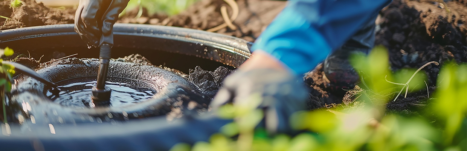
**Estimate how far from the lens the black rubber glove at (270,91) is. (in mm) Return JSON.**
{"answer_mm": 548}

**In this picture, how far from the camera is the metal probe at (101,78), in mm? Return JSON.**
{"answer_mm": 775}

